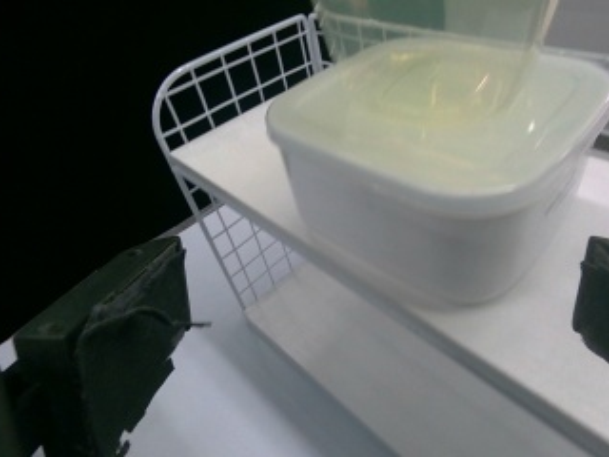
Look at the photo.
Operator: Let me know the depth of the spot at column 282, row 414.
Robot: Approx. 35.8 cm.
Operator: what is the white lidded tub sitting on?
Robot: it's sitting on the upper white shelf of the rack.
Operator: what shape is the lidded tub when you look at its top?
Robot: it's roughly square with rounded corners.
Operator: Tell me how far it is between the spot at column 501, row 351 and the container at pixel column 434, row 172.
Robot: Approx. 7.2 cm.
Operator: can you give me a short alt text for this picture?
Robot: gripper near a white shelf holding a lidded tub
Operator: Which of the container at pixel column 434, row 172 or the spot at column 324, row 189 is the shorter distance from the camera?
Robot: The container at pixel column 434, row 172.
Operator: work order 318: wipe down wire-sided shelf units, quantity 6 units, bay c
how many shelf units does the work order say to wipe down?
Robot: the work order says to wipe down 6 units.
